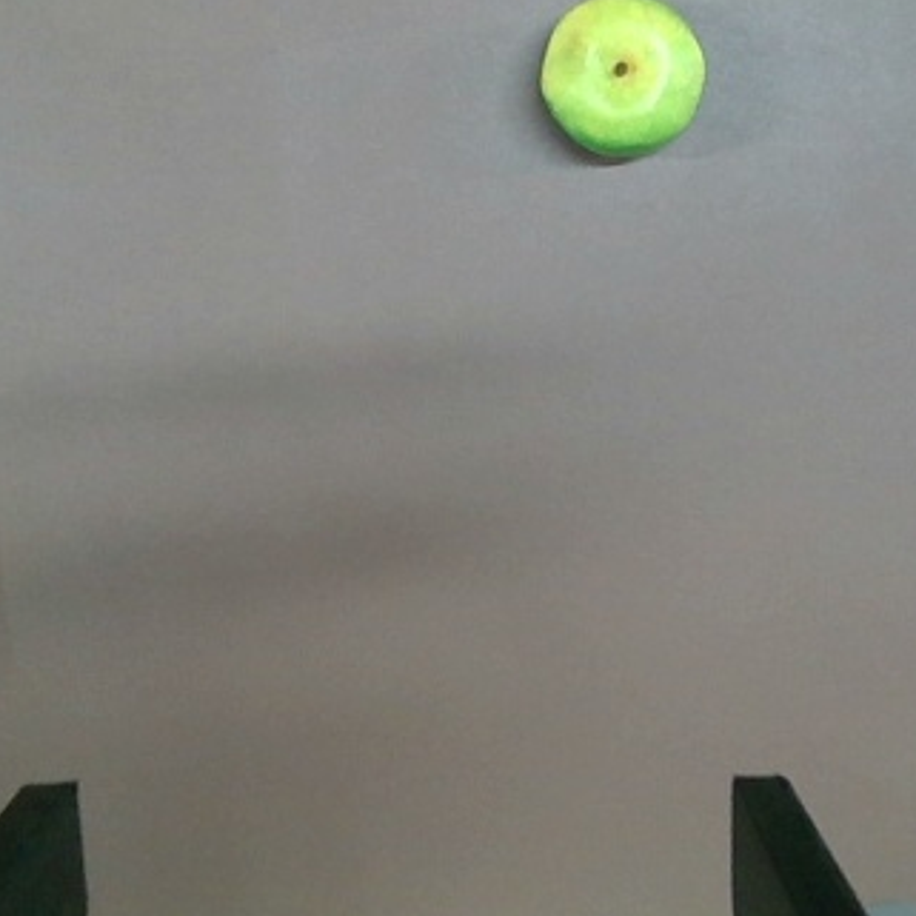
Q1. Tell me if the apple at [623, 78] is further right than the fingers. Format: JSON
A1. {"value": true}

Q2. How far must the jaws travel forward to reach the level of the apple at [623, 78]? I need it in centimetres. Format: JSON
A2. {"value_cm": 38.7}

